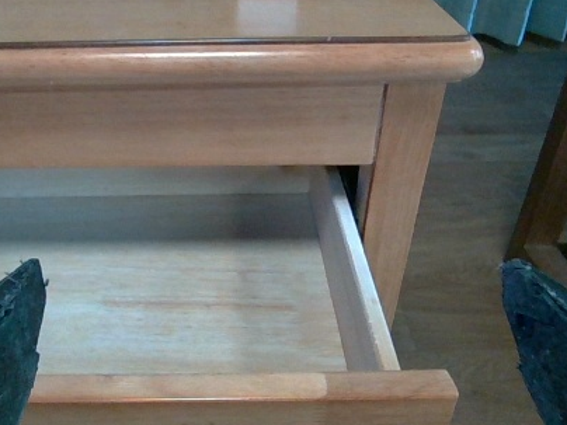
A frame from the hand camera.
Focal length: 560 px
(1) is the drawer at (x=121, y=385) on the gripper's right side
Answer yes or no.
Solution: no
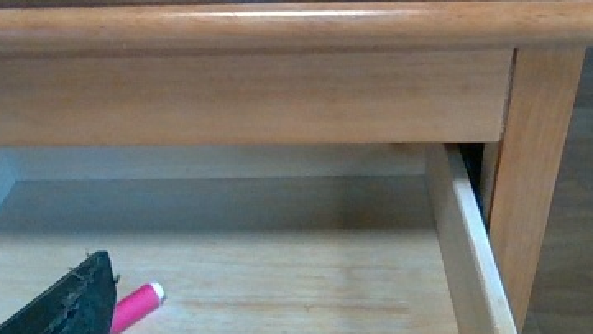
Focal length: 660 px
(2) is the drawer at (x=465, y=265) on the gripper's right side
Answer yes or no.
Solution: yes
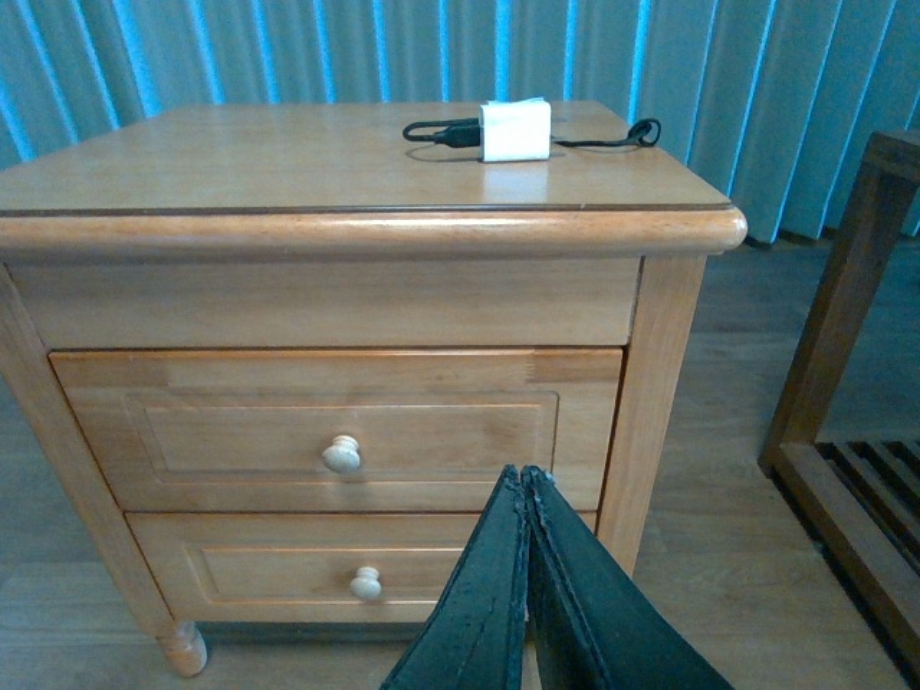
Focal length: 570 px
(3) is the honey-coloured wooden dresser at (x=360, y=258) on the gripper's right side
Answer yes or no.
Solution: no
